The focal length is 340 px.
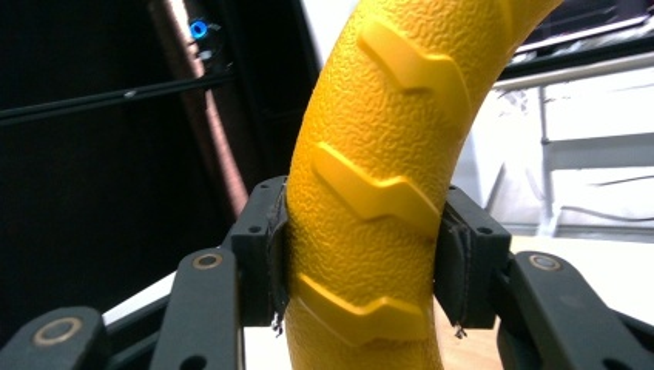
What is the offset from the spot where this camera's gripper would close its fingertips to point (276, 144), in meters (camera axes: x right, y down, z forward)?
(-0.234, -0.190, 1.413)

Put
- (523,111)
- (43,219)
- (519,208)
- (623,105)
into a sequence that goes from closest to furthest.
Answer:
1. (43,219)
2. (623,105)
3. (523,111)
4. (519,208)

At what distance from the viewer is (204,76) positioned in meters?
1.37

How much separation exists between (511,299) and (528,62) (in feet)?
3.36

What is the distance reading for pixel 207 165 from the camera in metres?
1.44

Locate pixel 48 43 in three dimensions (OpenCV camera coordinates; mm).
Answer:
(-841, -426, 1008)

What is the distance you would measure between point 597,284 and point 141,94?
1.28 metres

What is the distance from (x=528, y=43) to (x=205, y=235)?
5.122 feet

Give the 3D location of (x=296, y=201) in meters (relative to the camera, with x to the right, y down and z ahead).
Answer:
(-0.007, 0.004, 0.078)

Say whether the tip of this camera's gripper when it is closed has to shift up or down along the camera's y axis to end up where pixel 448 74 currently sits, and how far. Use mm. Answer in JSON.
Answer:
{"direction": "up", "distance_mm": 28}

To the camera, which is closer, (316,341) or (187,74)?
(316,341)

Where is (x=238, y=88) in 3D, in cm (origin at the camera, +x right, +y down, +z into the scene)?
(-38.6, -42.1, 146.7)

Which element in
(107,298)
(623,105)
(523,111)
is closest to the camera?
(107,298)

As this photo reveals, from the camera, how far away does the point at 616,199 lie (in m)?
1.59

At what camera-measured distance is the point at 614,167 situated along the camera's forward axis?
132.5 cm

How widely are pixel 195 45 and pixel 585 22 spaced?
1.51m

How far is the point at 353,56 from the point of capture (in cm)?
6.8

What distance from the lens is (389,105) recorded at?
0.07m

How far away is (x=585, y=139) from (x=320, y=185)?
5.412ft

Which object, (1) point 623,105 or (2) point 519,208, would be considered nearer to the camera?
(1) point 623,105

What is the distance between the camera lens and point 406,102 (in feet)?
0.21

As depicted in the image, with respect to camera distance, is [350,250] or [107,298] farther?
[107,298]

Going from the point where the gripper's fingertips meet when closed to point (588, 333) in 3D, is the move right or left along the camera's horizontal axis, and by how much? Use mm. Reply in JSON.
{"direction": "right", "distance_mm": 31}

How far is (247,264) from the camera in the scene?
0.237ft

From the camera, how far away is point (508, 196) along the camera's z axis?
1.83 metres

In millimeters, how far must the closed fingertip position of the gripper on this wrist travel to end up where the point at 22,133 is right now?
1223

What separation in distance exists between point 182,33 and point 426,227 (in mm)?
1528
